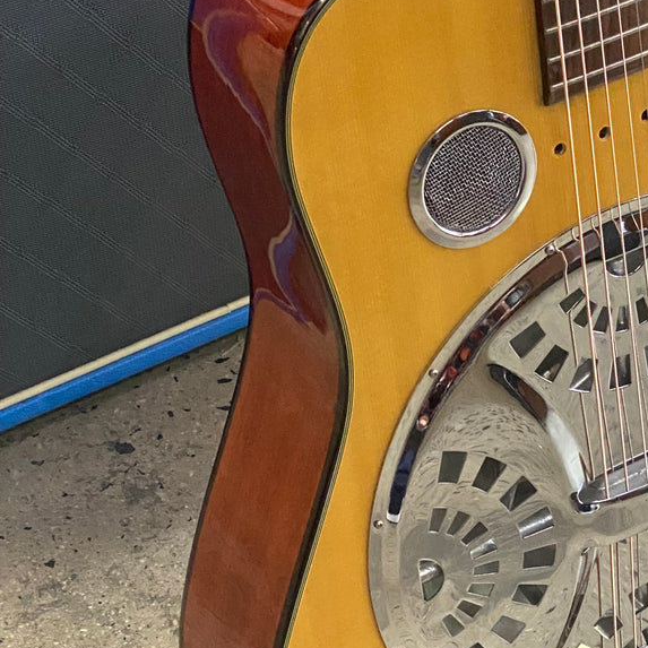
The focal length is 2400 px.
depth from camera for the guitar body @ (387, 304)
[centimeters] The guitar body @ (387, 304) sits about 102.7 centimeters away.
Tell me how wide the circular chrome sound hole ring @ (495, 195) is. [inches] The circular chrome sound hole ring @ (495, 195): about 2.4 inches.
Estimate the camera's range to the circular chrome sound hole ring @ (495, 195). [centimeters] It's about 103.0 centimeters away.
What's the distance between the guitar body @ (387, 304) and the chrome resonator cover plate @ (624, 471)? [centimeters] That's roughly 16.4 centimeters.
